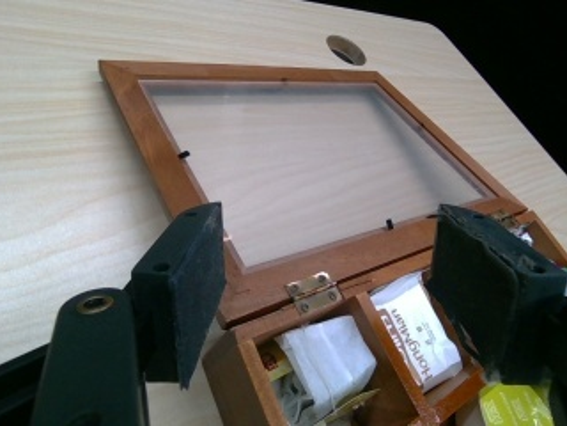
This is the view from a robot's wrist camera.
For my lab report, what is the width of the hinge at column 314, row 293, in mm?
14 mm

